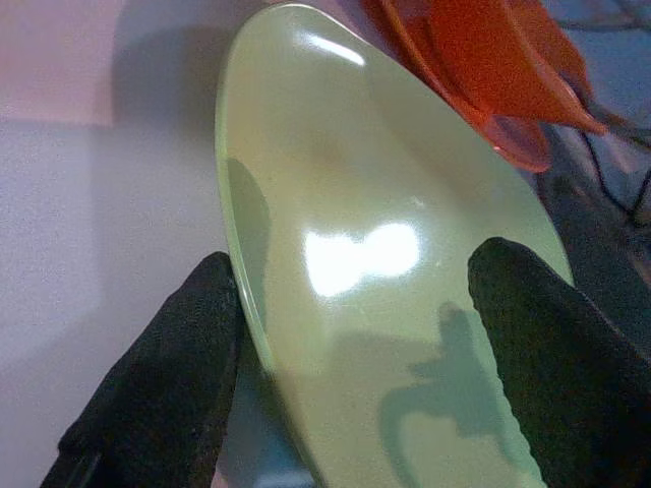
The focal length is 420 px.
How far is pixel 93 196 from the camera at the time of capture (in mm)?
97

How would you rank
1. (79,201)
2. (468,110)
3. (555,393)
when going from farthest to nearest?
(468,110) > (79,201) > (555,393)

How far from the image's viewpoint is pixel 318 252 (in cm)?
13.2

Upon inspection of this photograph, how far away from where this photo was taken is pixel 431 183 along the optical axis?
19.9 centimetres

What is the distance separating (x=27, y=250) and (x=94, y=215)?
0.051ft

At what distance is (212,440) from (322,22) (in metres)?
0.143

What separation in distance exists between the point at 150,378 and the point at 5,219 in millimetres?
52

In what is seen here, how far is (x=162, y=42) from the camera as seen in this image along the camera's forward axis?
12.7cm

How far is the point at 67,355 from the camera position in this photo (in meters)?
0.081

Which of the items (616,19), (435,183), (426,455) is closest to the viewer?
(426,455)

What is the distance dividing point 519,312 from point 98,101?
0.113m

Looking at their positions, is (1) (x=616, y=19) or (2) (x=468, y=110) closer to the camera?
(2) (x=468, y=110)

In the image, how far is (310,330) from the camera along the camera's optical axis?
0.114 metres

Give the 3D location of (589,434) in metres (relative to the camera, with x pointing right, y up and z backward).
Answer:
(0.040, -0.029, -0.062)

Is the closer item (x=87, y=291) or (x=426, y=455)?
(x=87, y=291)

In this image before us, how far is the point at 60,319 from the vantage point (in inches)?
3.26

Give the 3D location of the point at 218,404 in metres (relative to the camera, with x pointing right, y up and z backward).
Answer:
(-0.020, -0.029, -0.073)

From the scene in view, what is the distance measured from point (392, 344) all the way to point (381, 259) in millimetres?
33

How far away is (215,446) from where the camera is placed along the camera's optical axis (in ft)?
0.237

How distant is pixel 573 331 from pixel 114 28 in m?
0.137

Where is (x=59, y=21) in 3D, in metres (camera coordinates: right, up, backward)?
(-0.071, 0.058, -0.108)

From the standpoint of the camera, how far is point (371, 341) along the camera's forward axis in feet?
0.419

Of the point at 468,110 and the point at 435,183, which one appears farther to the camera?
the point at 468,110
